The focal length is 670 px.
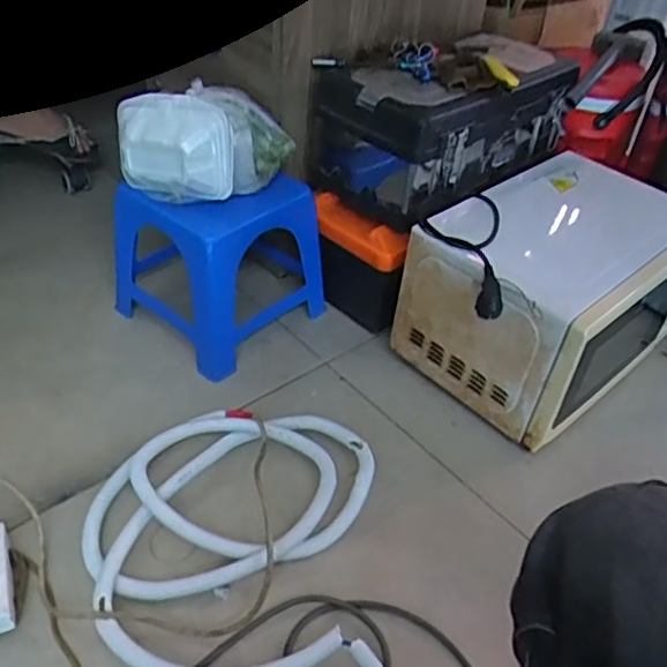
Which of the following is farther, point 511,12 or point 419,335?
point 511,12

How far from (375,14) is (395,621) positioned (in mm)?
975

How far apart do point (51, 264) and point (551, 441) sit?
3.230ft

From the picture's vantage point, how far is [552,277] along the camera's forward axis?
1.347m

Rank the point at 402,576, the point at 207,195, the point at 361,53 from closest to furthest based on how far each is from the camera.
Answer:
the point at 402,576
the point at 207,195
the point at 361,53

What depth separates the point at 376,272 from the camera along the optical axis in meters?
1.116

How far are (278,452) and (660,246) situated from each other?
0.718 m

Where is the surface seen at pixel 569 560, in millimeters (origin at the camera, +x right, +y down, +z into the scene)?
(159, 153, 454)

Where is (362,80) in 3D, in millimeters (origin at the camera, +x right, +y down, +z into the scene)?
(47, -408, 1085)

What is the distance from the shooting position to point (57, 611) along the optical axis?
30.14 inches

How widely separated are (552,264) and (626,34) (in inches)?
25.68

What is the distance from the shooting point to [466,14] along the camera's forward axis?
1.385m

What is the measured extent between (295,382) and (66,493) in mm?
363

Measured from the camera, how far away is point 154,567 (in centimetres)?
82.3

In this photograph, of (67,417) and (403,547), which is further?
(67,417)

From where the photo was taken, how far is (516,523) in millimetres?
887

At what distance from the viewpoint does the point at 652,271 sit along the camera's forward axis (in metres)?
1.028

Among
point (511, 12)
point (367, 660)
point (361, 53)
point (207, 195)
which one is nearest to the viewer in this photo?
point (367, 660)

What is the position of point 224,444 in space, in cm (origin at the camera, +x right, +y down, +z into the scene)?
(-15.0, 15.4, 92.8)

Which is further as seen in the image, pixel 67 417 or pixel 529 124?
pixel 529 124

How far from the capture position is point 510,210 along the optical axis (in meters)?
1.360

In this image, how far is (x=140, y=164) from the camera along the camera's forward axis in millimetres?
976

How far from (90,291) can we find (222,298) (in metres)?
0.372
